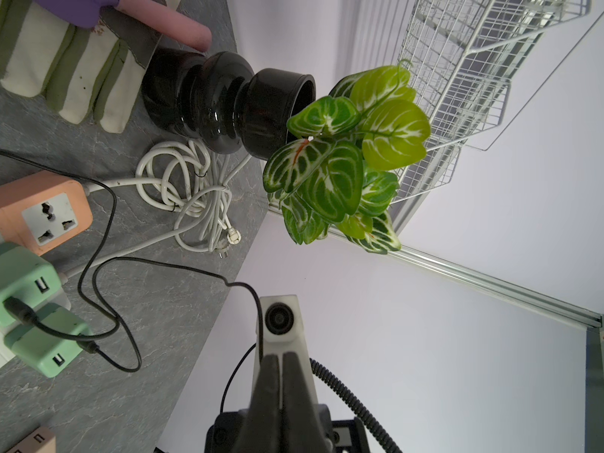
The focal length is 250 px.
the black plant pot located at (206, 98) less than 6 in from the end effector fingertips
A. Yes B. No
B

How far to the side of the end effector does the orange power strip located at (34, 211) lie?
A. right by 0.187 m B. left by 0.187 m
B

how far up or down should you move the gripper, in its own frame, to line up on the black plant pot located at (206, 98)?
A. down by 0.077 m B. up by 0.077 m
B

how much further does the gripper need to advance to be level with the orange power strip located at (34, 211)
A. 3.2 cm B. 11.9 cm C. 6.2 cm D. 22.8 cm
B

